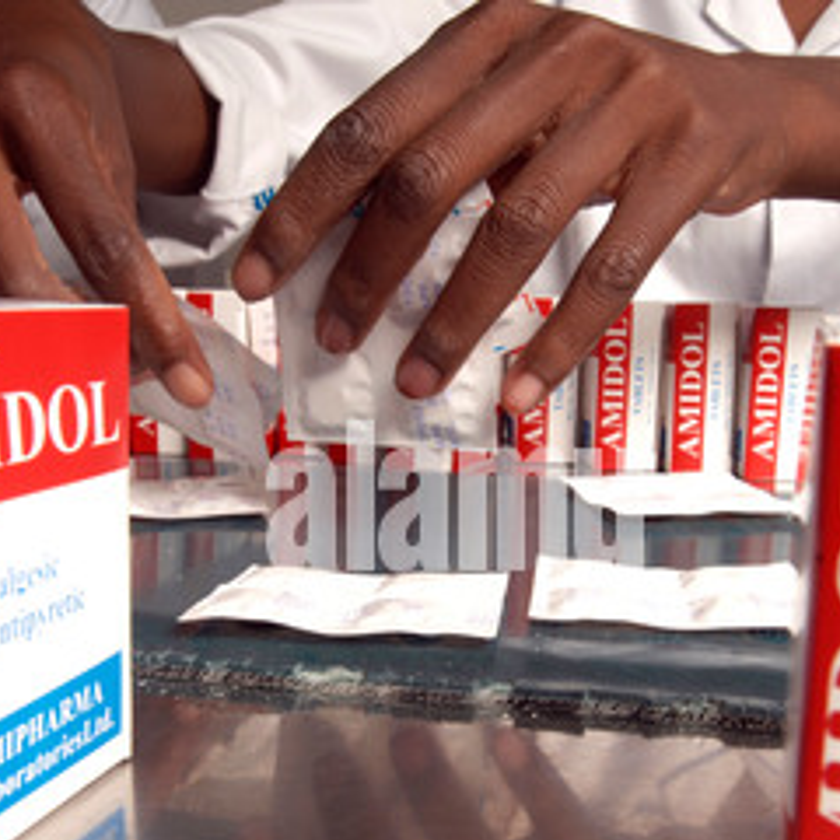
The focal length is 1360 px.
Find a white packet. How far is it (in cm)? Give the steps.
Position in the image: (362, 603)
Edge pixels: (187, 610), (502, 607)
Size in the image = sqrt((502 - 187)**2 + (610 - 607)**2) = 315 px
True size ~ 8.6 cm
Depth = focal length * true size / size in the image = 1360 * 8.6 / 315 = 37.1 cm
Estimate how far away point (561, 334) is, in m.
0.38
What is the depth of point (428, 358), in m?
0.37
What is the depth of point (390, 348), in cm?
38.7
